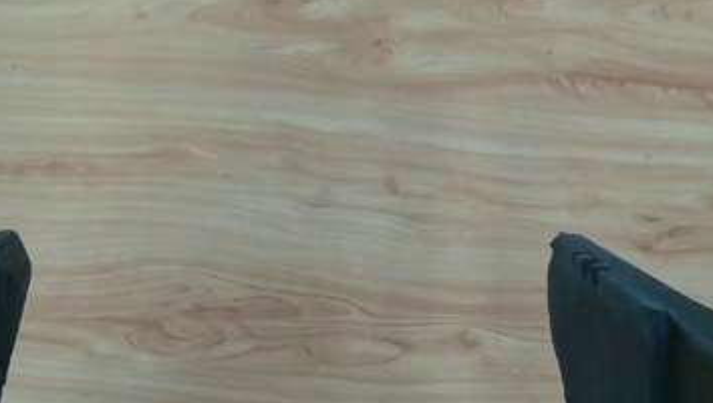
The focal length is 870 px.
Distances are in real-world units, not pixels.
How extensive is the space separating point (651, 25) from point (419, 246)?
0.171m

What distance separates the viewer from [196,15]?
0.466 meters

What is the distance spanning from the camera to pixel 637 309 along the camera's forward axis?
0.110 metres

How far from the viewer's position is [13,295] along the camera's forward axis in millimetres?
142

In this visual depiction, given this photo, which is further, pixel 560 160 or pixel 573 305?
pixel 560 160

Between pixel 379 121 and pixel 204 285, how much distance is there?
12.0cm

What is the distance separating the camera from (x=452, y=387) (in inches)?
15.84

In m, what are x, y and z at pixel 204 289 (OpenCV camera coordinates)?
(-0.074, 0.042, 0.420)

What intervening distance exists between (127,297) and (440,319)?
0.494 feet

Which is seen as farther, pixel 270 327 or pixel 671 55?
pixel 671 55

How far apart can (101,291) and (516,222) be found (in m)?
0.205

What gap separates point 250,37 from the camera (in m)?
0.460

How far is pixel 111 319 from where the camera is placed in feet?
1.369

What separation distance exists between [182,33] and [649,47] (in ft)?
0.811

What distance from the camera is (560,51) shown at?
1.480 ft

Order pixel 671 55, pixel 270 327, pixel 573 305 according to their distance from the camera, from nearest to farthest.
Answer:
pixel 573 305 → pixel 270 327 → pixel 671 55

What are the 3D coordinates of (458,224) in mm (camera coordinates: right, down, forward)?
(49, 11, 425)

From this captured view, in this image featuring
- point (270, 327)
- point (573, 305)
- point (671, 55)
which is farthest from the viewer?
point (671, 55)

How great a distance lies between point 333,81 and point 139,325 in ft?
0.514

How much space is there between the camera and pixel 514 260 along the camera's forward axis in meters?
0.419

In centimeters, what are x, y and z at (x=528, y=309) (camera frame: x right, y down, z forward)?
(8.0, 5.0, 41.2)

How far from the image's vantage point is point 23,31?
46.7cm
